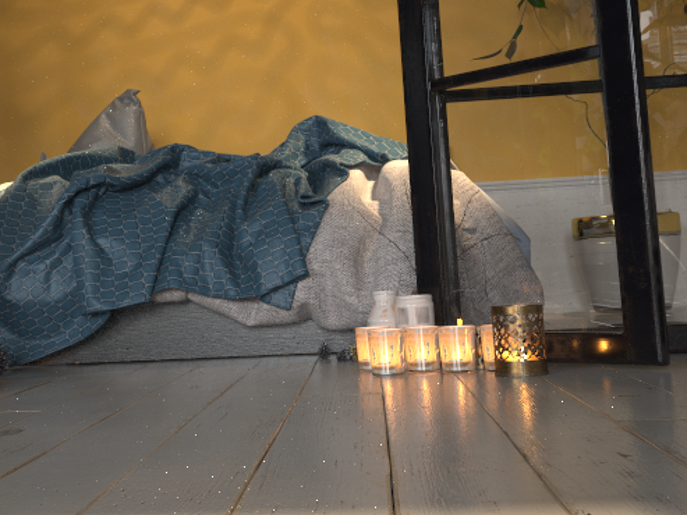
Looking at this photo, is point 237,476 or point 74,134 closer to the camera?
point 237,476

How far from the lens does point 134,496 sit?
52.7 inches

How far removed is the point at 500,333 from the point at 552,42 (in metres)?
0.64

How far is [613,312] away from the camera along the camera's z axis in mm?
2632

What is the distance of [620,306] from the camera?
103 inches

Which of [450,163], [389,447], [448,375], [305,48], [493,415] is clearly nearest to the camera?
[389,447]

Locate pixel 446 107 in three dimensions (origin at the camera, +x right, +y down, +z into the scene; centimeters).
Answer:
(24, -35, 294)

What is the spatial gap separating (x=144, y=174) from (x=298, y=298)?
618 mm

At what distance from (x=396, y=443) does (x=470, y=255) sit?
4.23ft

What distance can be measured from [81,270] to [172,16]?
2.61 m

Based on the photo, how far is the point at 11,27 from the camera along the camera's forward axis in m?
5.70

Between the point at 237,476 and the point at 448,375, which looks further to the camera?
the point at 448,375

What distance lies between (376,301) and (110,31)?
319cm

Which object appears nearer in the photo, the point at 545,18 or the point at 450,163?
the point at 545,18

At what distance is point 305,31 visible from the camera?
18.6ft

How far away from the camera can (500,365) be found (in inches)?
101

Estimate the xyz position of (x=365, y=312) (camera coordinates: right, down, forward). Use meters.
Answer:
(0.06, 0.14, 3.33)

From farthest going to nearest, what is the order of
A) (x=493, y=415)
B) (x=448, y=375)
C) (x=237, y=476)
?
1. (x=448, y=375)
2. (x=493, y=415)
3. (x=237, y=476)

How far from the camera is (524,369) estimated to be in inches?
100

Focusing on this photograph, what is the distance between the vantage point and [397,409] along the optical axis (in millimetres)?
2050

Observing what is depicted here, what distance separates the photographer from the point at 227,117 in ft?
18.6

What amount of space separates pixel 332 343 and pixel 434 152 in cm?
77

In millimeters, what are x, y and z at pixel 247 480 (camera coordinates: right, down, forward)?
(-110, 251, 1414)
